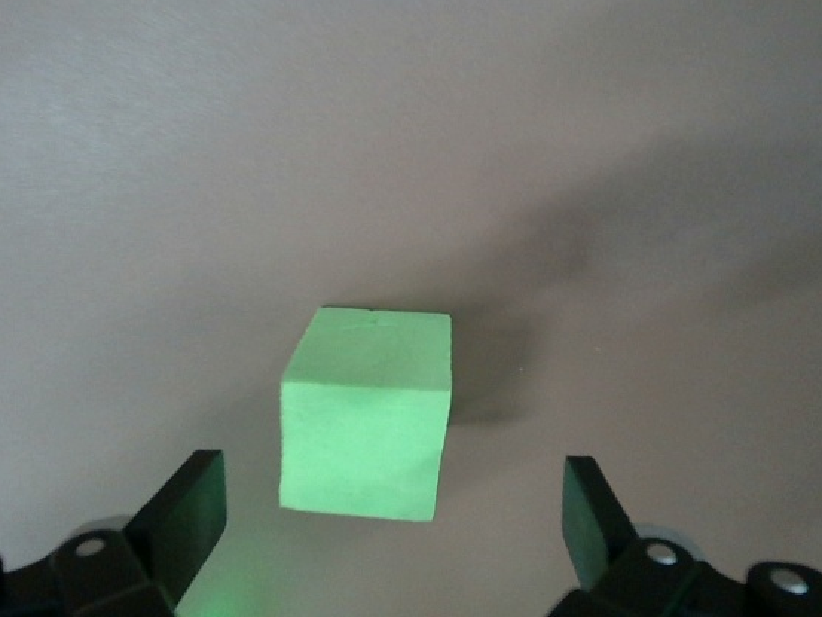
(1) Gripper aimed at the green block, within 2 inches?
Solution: yes
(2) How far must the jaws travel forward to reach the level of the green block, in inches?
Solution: approx. 1.5 inches
